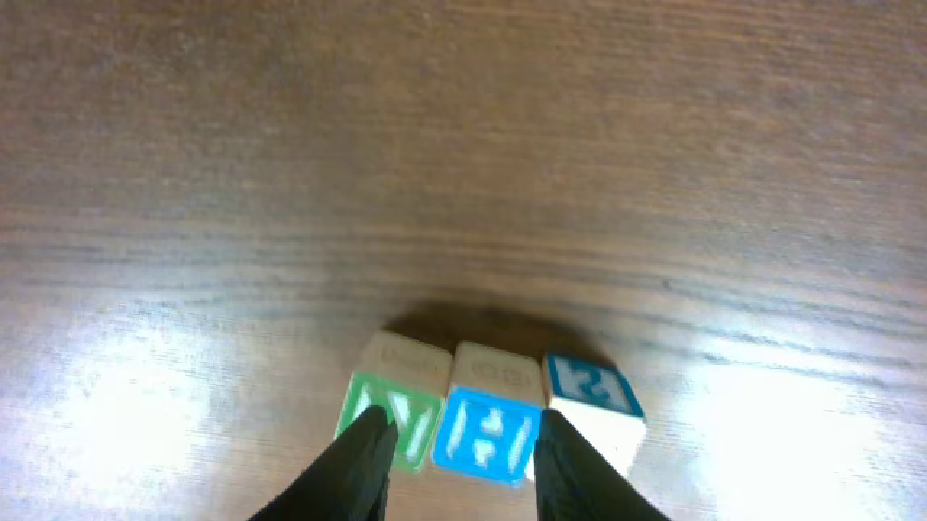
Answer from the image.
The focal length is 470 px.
The green block @ 413,405 lies, in relation to the pale block @ 587,390, on the left side of it in the image.
The pale block @ 587,390 is offset from the blue block @ 490,426, in the camera's directions, by 3.2 centimetres right, 0.9 centimetres up and 0.7 centimetres forward.
